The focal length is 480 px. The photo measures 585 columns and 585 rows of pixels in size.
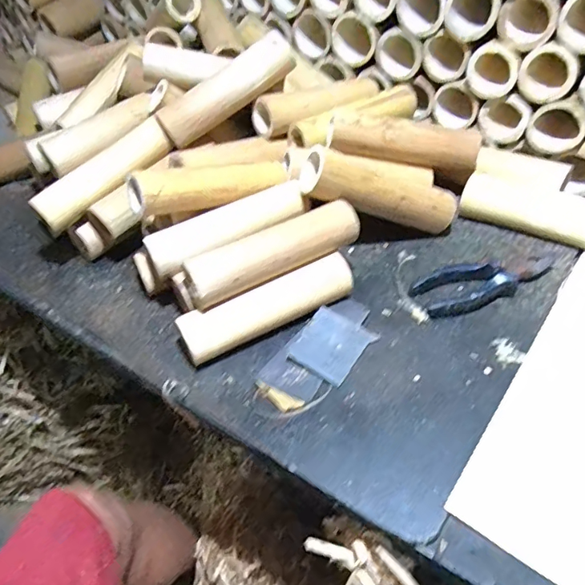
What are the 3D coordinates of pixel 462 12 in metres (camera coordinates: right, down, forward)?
(0.197, -0.324, 0.554)

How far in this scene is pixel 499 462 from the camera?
382mm

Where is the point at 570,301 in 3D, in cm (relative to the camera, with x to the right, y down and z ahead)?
(29.1, 1.0, 50.1)

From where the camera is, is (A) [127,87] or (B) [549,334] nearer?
(B) [549,334]

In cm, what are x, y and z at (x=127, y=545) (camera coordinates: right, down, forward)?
(-17.6, 26.9, 51.1)

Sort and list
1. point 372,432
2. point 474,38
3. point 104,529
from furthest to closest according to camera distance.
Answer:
point 474,38 → point 104,529 → point 372,432

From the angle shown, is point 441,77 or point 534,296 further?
point 441,77

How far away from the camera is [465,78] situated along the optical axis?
60.6cm

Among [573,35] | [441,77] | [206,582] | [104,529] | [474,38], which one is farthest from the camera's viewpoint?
[206,582]

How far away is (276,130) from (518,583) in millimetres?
525

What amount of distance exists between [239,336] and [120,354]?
0.133 meters

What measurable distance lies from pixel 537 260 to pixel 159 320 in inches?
16.18

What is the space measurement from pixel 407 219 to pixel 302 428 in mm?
269

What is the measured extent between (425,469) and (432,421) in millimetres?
45

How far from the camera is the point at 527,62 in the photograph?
54.7cm

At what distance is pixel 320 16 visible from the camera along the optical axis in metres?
0.671

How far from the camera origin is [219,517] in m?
0.747

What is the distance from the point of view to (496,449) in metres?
0.388

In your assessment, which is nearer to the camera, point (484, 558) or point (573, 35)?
point (484, 558)

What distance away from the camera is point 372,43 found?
0.650m

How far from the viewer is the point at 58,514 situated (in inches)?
18.06

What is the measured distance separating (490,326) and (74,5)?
0.983 metres

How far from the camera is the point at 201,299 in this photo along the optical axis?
0.439m
